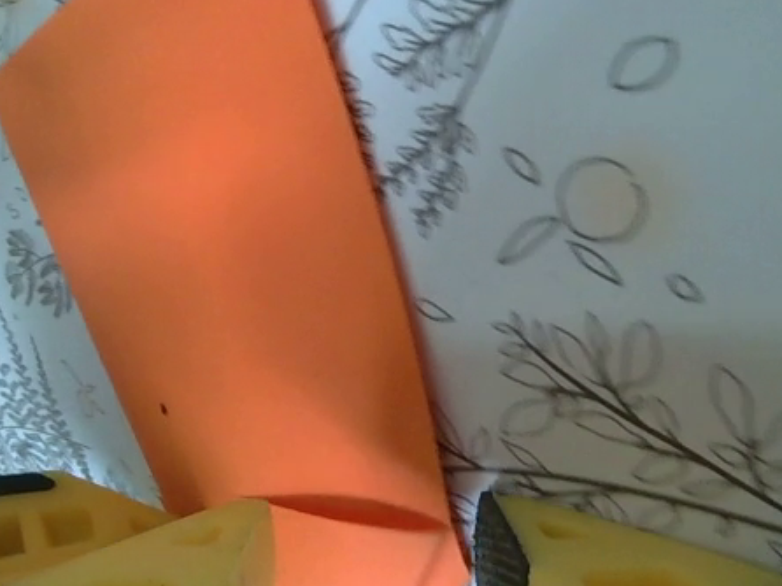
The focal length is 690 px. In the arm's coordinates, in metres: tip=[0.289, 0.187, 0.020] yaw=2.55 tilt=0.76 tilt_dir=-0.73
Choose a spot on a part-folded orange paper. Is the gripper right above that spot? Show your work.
Part-folded orange paper: pixel (174, 116)
Where the gripper would land: (424, 493)
Error right in the picture ≈ -0.051 m
Error up in the picture ≈ 0.051 m
Picture right, in the arm's axes = (cos(yaw), sin(yaw)) = (cos(2.55), sin(2.55)) = (-0.830, 0.558)
Picture up, in the arm's axes = (-sin(yaw), cos(yaw)) = (-0.558, -0.830)
Move = error right × picture right + error up × picture up = -0.051 × (-0.830, 0.558) + 0.051 × (-0.558, -0.830) = (0.014, -0.071) m
Goal = tip + move = (0.289, 0.187) + (0.014, -0.071) = (0.303, 0.116) m
Distance to move = √(0.014² + (-0.071)²) = 0.072 m
Lined up (within 0.02 m)? 0.072 ≥ 0.02, so no
